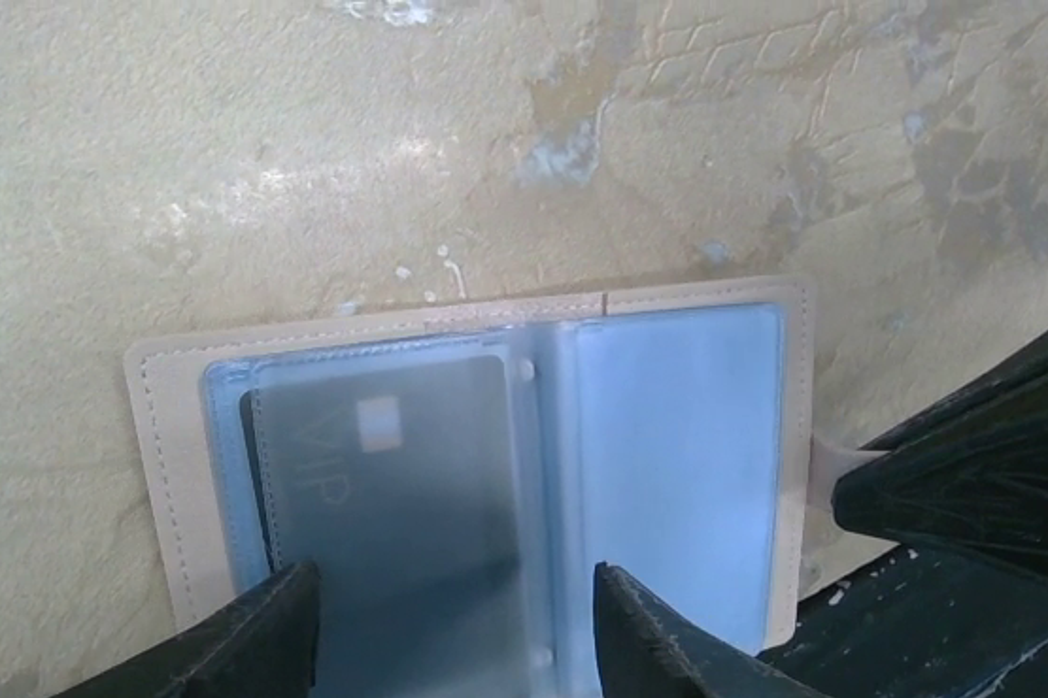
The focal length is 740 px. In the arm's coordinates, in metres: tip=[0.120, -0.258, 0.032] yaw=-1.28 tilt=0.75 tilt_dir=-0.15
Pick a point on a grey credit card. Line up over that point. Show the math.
Grey credit card: at (382, 466)
Spot straight below the gripper: (429, 557)
Offset right in the picture: about -0.009 m
Offset up in the picture: about 0.021 m
Picture right, in the arm's axes = (cos(yaw), sin(yaw)) = (cos(-1.28), sin(-1.28)) = (0.287, -0.958)
Picture up, in the arm's axes = (-sin(yaw), cos(yaw)) = (0.958, 0.287)
Move = offset right * picture right + offset up * picture up = -0.009 * (0.287, -0.958) + 0.021 * (0.958, 0.287) = (0.018, 0.015) m
Target = tip + move = (0.120, -0.258) + (0.018, 0.015) = (0.138, -0.243) m
Length of the move = sqrt(0.018^2 + 0.015^2) = 0.023 m
Lined up before the move (within 0.02 m)? 0.023 >= 0.02, so no
